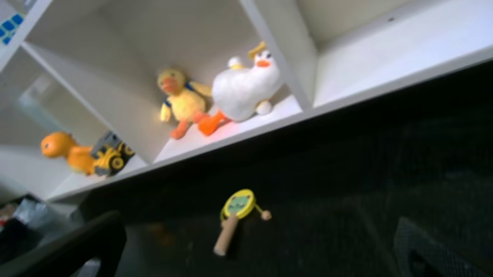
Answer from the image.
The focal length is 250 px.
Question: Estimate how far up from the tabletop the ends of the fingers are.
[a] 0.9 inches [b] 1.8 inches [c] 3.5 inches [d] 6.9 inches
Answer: d

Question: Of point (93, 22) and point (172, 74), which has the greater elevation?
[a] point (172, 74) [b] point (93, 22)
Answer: b

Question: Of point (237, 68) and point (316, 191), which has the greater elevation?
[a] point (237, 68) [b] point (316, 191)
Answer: a

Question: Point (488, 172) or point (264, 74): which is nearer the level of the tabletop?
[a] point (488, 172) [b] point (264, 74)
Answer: a

